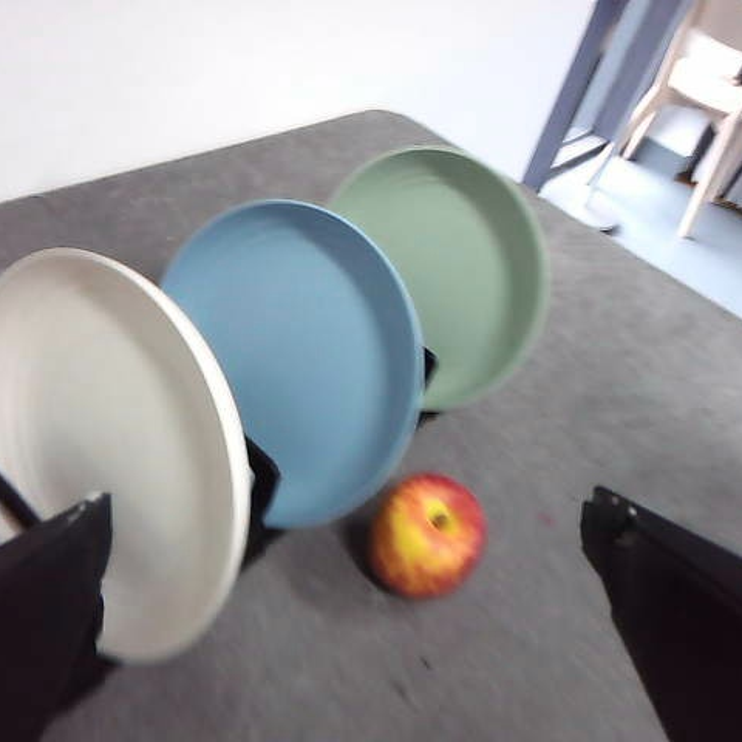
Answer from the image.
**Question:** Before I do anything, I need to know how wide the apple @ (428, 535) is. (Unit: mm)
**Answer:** 68 millimetres

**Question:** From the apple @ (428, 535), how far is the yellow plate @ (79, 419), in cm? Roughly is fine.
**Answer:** 21 centimetres

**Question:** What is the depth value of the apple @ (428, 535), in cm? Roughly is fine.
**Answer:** 43 centimetres

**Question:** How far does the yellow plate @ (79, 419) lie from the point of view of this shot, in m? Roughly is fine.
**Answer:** 0.38 metres

